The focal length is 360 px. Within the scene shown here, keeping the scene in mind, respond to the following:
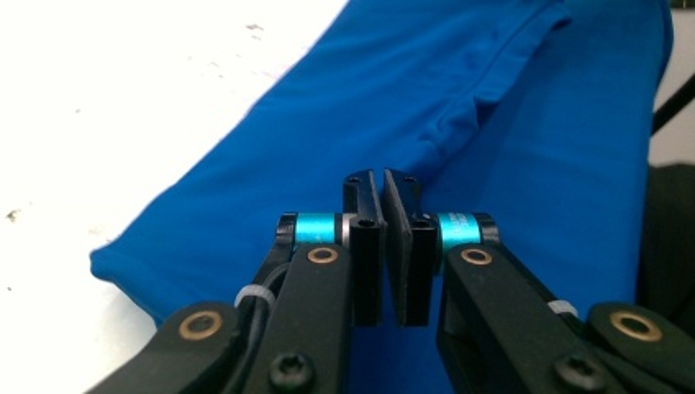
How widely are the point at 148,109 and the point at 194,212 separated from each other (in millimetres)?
94

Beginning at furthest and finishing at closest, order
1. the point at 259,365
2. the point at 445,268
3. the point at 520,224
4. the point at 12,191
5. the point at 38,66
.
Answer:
the point at 38,66 > the point at 12,191 > the point at 520,224 > the point at 445,268 > the point at 259,365

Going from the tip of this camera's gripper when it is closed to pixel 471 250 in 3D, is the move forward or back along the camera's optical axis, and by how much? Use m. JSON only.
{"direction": "back", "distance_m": 0.035}

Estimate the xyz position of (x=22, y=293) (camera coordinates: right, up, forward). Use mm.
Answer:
(-141, -42, 153)

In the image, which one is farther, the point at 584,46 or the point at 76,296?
the point at 584,46

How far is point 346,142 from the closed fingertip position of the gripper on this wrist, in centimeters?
7.6

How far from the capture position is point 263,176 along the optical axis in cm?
17.2

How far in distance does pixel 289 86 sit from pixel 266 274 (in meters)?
0.15

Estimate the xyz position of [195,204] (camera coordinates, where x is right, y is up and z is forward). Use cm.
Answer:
(-7.1, -0.3, 16.5)

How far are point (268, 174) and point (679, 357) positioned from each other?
15.3 cm

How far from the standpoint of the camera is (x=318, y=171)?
17.2 cm

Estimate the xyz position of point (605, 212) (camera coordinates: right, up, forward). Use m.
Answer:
(0.101, -0.006, 0.139)

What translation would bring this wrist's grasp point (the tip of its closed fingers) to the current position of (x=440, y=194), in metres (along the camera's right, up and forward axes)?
(0.032, 0.003, 0.049)

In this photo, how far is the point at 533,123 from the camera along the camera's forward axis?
177 mm

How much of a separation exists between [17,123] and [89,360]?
0.573ft

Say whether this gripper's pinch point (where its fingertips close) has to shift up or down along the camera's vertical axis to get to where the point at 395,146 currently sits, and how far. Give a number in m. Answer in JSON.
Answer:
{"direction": "up", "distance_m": 0.027}

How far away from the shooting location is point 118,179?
0.604 ft

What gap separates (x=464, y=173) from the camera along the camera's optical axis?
0.16 meters

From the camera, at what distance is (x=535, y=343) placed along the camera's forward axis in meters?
0.05

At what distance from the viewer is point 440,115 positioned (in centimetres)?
18.2

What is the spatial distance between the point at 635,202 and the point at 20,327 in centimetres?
25.3

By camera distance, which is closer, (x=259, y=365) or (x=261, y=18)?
(x=259, y=365)

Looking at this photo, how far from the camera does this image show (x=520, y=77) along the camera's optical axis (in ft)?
0.65

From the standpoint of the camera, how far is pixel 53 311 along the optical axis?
0.482ft

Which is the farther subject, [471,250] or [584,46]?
[584,46]

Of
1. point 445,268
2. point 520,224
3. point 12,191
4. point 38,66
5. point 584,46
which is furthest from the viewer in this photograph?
point 38,66

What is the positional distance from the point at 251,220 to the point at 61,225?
97 mm
